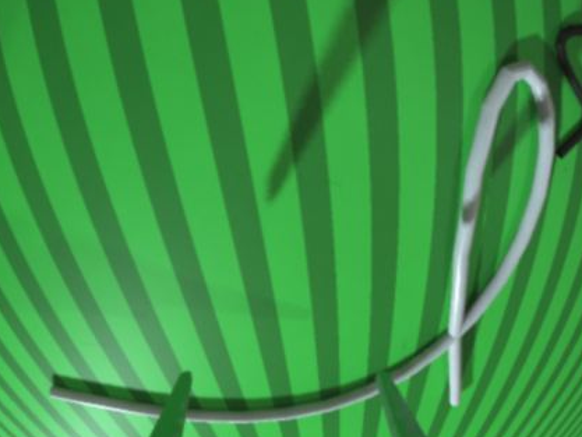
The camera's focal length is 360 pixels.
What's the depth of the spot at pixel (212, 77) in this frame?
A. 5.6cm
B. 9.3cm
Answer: B.
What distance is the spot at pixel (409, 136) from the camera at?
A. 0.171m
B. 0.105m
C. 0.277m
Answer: B.
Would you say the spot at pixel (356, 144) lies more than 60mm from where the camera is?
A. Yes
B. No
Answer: A.
